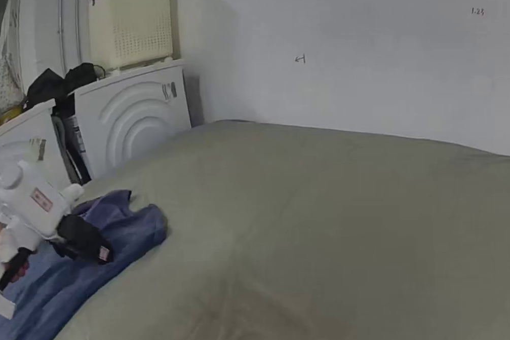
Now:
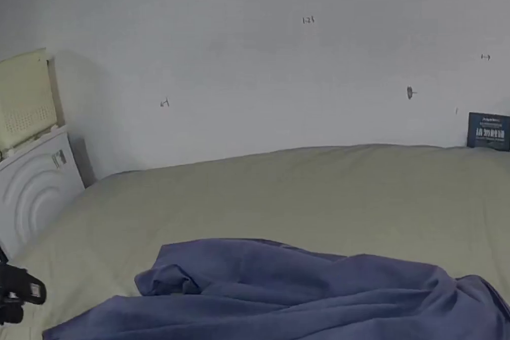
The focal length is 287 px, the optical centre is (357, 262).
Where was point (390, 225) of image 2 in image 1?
out of view
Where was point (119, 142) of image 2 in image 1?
[237, 89]
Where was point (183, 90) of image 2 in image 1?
[323, 51]
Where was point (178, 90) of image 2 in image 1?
[317, 49]
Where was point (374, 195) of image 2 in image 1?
out of view
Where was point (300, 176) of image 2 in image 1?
[458, 175]
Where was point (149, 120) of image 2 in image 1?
[277, 74]
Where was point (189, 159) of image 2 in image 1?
[314, 124]
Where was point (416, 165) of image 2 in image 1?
out of view
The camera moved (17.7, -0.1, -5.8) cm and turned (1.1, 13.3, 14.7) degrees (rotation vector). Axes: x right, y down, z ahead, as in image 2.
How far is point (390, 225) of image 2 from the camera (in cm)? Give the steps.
Same point in image 1: out of view, so can't triangulate
Estimated depth ~ 48.6 cm
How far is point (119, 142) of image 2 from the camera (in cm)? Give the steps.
Same point in image 1: (237, 89)
Lens distortion: too large to triangulate
Estimated depth ~ 98.3 cm
